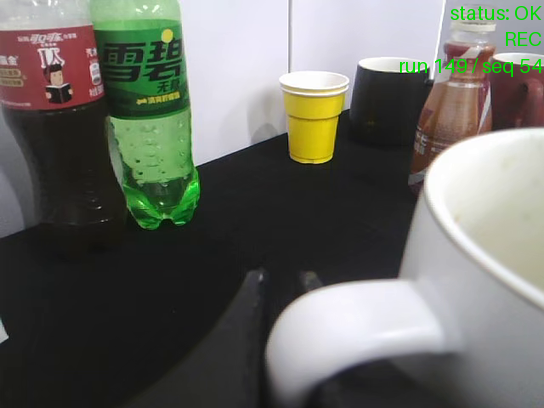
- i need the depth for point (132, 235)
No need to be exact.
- 32 cm.
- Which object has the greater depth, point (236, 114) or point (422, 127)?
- Point (236, 114).
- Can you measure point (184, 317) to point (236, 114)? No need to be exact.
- 27 cm.
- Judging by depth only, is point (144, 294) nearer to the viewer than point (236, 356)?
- No.
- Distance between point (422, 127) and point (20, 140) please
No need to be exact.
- 30 cm.
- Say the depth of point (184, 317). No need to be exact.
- 25 cm.
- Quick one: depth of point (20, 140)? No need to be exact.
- 26 cm.
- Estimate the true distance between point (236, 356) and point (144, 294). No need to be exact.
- 21 cm.
